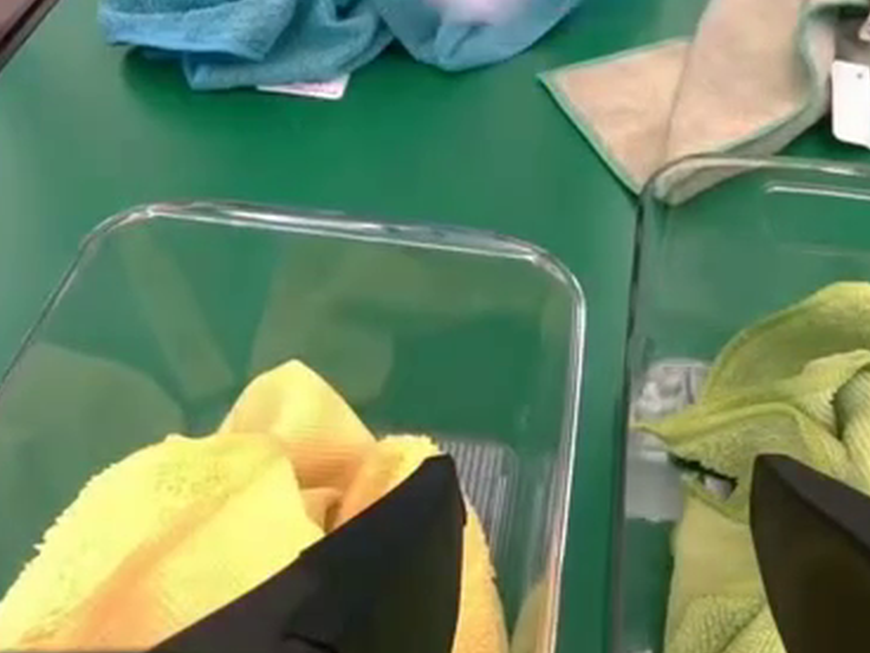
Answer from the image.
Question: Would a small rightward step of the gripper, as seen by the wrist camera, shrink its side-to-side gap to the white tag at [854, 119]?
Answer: yes

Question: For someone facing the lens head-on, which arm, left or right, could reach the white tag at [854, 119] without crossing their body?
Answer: left

